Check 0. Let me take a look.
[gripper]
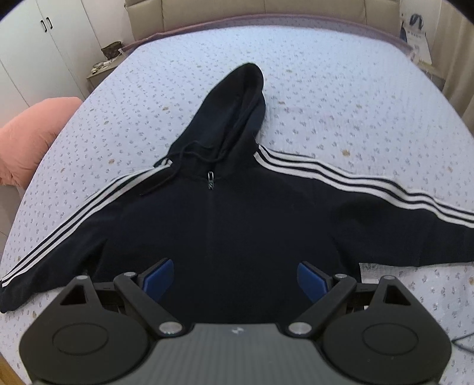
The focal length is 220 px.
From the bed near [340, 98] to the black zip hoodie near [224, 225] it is 50.8 centimeters.
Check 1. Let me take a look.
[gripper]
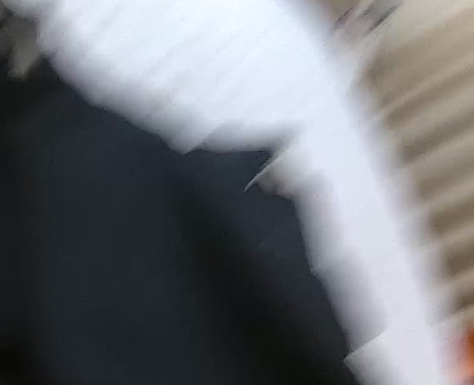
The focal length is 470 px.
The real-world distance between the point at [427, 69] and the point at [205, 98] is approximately 180.4 centimeters.
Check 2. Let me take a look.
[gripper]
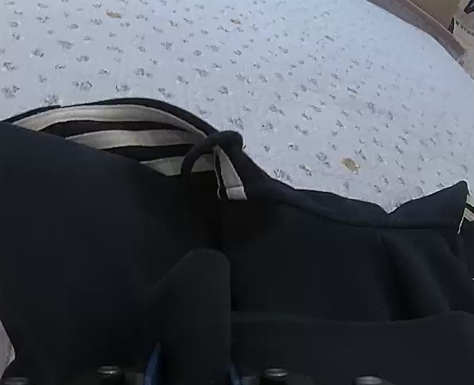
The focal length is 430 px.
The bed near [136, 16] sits 44.6 centimeters from the camera.
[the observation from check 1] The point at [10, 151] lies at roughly 20.8 centimeters from the camera.
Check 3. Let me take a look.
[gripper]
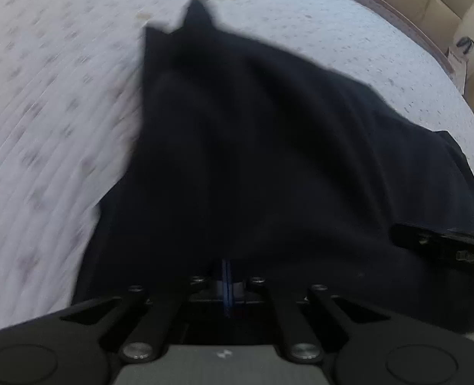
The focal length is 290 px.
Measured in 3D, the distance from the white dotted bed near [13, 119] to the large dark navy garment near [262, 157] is 17.1 centimeters.
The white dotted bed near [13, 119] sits 14.0 centimeters from the camera.
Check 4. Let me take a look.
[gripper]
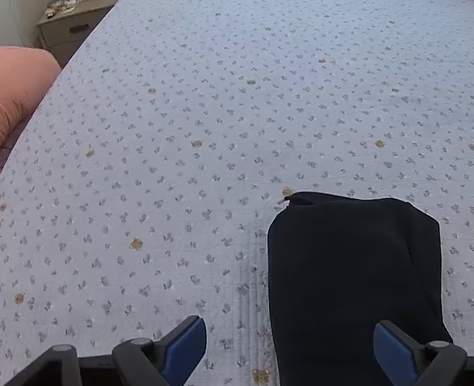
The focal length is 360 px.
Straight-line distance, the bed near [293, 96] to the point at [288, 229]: 40.5 centimeters.
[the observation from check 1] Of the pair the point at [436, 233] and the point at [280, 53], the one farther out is the point at [436, 233].
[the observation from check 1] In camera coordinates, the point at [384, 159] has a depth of 105.9 centimeters.
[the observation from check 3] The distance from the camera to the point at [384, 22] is 96.9 centimeters.
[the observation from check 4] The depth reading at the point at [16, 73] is 94.5 centimeters.
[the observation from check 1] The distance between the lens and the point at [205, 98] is 44.4 centimeters.
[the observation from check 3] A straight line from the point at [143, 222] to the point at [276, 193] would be 8.1 centimeters long.
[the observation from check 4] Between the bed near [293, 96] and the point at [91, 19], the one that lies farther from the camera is the point at [91, 19].
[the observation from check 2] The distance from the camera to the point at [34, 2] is 39.1 centimeters.
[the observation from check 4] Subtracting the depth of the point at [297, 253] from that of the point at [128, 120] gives 32.6 centimeters.
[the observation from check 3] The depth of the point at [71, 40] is 19.9 centimeters.
